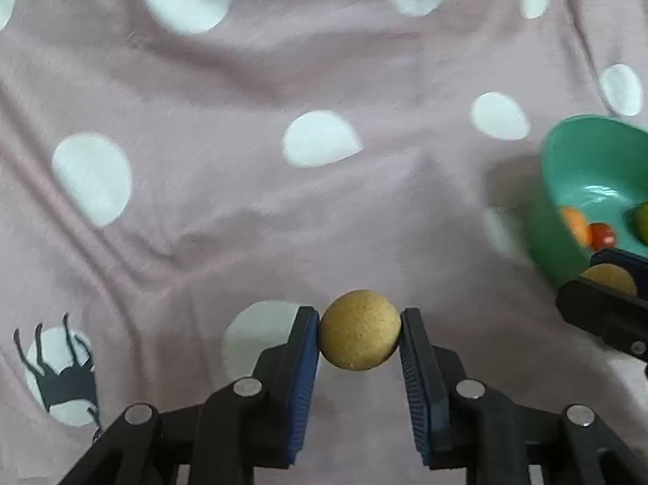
Measured across, the tan speckled fruit @ (x=360, y=337) comes to 25 mm.
Comparing the pink spotted blanket @ (x=184, y=225) with the tan speckled fruit @ (x=360, y=337), the nearer to the camera is the tan speckled fruit.
